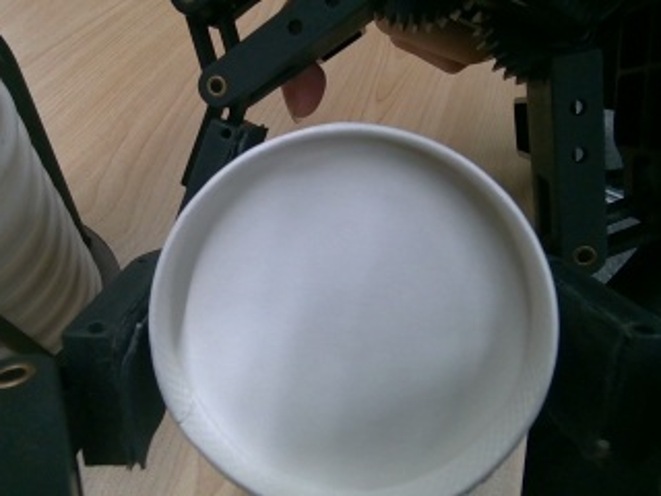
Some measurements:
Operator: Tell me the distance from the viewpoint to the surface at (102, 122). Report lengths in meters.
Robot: 0.27 m
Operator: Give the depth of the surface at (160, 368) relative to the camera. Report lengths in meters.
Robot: 0.07 m
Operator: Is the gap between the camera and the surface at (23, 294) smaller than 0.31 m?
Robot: yep
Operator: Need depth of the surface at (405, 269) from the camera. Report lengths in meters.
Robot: 0.08 m
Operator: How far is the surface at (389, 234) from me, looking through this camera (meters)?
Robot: 0.08 m
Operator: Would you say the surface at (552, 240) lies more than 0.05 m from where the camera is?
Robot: yep
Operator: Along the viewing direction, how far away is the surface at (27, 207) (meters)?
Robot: 0.13 m
